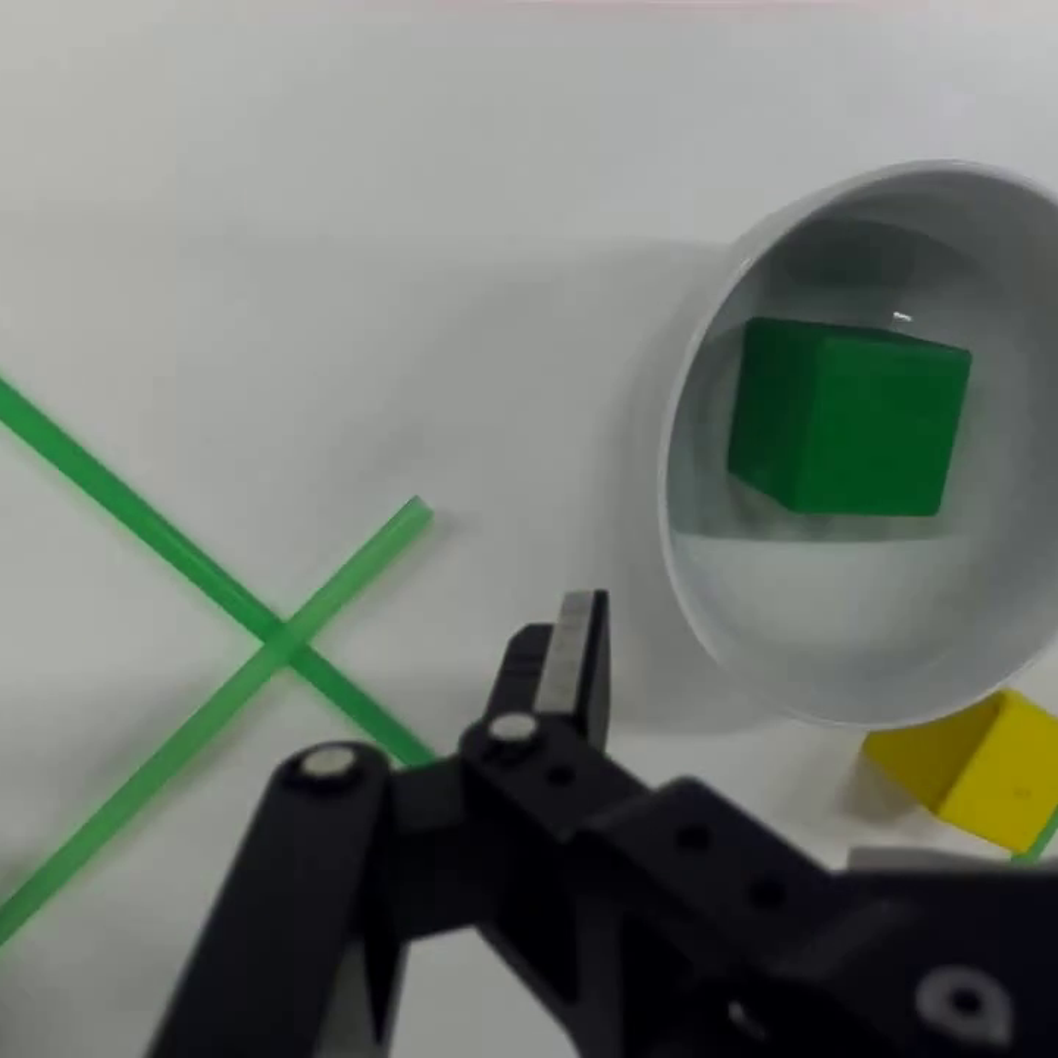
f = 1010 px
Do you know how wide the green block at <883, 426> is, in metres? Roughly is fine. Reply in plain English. Edge to edge, the green block at <883, 426> spans 0.07 metres.
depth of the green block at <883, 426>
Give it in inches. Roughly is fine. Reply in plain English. The distance from the camera to the green block at <883, 426> is 11 inches.
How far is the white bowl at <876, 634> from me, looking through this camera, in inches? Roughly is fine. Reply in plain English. From the lens, the white bowl at <876, 634> is about 14 inches away.
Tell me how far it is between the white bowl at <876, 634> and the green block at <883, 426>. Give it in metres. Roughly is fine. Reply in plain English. The actual distance between the white bowl at <876, 634> and the green block at <883, 426> is close to 0.09 metres.
